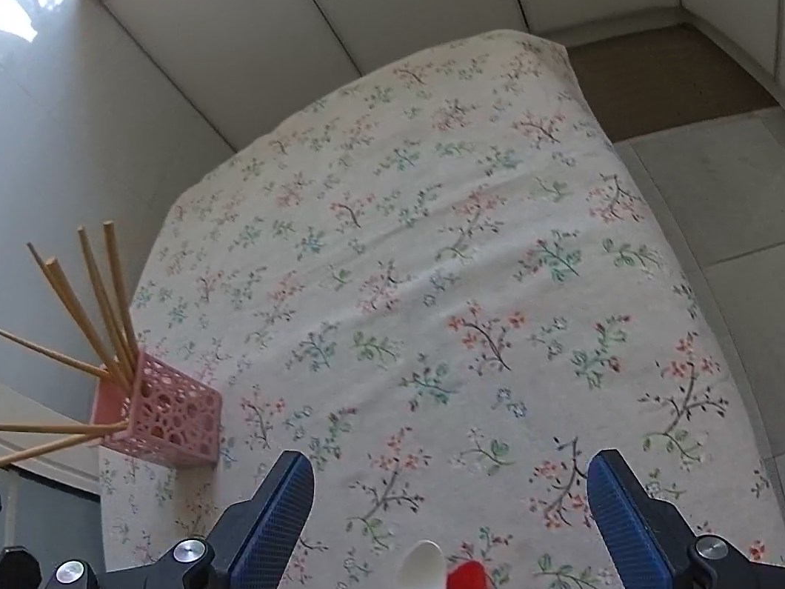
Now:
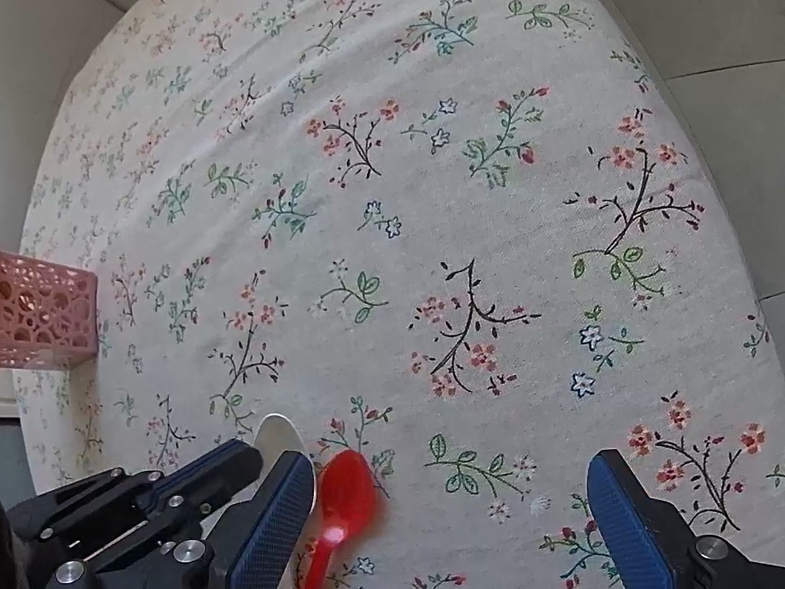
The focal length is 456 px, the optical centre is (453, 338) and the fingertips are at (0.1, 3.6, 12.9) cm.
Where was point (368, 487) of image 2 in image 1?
out of view
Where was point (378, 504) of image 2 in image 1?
out of view
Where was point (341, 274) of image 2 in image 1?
[477, 439]
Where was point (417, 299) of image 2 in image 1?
[536, 462]
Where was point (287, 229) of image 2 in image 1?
[432, 399]
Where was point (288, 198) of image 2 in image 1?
[433, 375]
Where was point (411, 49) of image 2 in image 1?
[531, 271]
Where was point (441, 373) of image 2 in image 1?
[551, 513]
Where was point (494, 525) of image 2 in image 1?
out of view
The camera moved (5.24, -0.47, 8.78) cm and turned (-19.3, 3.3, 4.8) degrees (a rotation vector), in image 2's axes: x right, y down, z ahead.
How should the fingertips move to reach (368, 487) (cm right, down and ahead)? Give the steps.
Match in image 1: out of view, so can't triangulate
Depth ≈ 19.3 cm
Right of the camera ≈ -3.8 cm
Down from the camera ≈ 6.6 cm
From the fingertips = (right, down, depth) − fingertips = (-3.8, 6.6, 19.3) − (0.1, 3.6, 12.9) = (-3.9, 3.0, 6.4) cm
Between the fingers? no
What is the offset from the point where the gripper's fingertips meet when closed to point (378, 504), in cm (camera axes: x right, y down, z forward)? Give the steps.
Match in image 1: out of view, so can't triangulate
Depth ≈ 19.2 cm
Right of the camera ≈ -3.4 cm
Down from the camera ≈ 7.4 cm
From the fingertips = (right, down, depth) − fingertips = (-3.4, 7.4, 19.2) − (0.1, 3.6, 12.9) = (-3.5, 3.8, 6.3) cm
Between the fingers? no
